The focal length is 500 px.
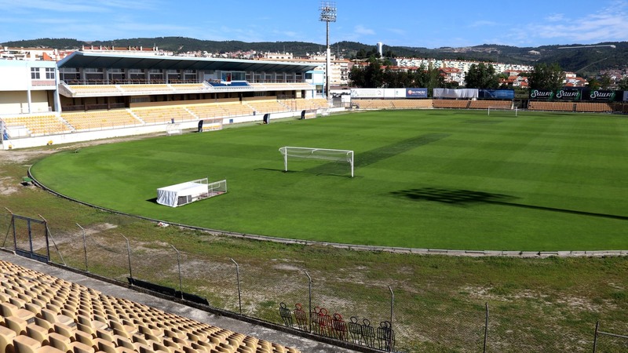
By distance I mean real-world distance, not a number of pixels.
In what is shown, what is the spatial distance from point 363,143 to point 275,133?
13.4m

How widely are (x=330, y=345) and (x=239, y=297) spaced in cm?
364

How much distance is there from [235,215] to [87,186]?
12807mm

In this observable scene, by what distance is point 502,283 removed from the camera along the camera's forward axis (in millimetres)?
16359

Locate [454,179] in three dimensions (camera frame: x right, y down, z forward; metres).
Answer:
(9.36, 0.18, 33.22)

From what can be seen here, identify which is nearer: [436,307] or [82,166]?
[436,307]

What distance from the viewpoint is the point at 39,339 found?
7.45 m

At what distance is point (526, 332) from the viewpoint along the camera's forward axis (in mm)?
12945

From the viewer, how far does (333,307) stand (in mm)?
14719

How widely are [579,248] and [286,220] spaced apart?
41.9 ft

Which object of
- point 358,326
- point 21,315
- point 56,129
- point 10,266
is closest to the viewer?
point 21,315

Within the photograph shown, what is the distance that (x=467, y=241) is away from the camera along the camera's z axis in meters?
20.8

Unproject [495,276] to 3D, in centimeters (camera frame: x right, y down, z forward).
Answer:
(618, 340, 1700)

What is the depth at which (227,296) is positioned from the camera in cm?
1565

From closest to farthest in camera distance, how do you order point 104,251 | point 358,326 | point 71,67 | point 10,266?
1. point 358,326
2. point 10,266
3. point 104,251
4. point 71,67

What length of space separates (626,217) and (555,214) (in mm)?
3172

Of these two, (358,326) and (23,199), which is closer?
(358,326)

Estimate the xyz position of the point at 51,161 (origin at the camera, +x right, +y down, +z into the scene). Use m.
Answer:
(-21.51, -1.19, 40.97)

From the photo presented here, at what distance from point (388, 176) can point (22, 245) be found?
22.1 m

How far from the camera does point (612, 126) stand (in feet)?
219

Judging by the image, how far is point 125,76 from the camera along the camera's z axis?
73875 millimetres

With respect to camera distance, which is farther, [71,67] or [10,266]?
[71,67]

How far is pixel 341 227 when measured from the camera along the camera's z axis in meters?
23.2
